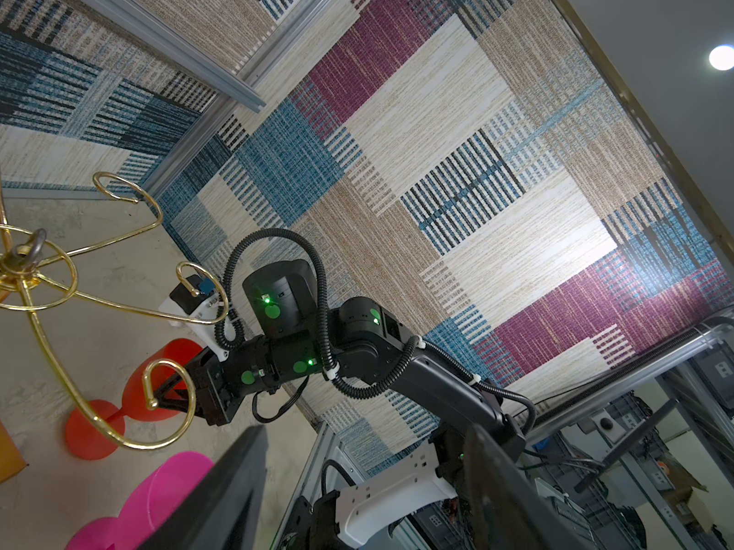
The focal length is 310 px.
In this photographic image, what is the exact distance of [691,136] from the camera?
190.0 cm

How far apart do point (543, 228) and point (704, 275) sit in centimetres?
33.5

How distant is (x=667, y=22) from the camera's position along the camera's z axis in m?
1.581

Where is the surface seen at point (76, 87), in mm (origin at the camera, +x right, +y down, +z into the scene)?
(-467, -283, 482)

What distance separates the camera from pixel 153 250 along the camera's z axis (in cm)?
69.4

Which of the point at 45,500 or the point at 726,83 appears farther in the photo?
the point at 726,83

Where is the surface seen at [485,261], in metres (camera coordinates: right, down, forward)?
(0.266, -0.031, 0.698)

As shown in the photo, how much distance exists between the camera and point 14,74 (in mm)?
413

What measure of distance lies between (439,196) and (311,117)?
339 millimetres

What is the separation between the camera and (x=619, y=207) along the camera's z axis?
635 millimetres

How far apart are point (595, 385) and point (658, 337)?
163mm

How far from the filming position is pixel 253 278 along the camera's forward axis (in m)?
0.330

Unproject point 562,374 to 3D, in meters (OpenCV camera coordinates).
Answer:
(0.458, 0.217, 0.733)

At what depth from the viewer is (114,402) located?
46.8cm

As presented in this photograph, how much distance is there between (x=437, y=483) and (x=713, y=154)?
8.626ft

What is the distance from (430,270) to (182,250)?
0.654 metres

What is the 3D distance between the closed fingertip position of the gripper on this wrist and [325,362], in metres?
0.235

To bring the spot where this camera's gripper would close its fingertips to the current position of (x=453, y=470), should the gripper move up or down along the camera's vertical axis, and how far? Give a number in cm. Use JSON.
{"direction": "down", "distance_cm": 19.6}

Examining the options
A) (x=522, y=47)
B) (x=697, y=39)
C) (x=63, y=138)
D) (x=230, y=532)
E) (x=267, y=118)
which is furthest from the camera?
(x=697, y=39)

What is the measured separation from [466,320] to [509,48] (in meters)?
0.540

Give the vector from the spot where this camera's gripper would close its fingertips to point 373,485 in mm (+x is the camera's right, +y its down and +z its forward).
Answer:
(12, 249, 381)

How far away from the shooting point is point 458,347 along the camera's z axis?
0.751 meters

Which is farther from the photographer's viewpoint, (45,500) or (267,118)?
(267,118)

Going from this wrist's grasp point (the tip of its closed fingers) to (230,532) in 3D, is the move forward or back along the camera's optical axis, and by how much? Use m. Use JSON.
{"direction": "back", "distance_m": 0.034}

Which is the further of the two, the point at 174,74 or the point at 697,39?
the point at 697,39

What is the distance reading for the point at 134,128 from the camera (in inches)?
24.45

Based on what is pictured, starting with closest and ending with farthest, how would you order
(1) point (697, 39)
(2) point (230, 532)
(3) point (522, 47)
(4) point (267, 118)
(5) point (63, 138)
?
1. (2) point (230, 532)
2. (5) point (63, 138)
3. (3) point (522, 47)
4. (4) point (267, 118)
5. (1) point (697, 39)
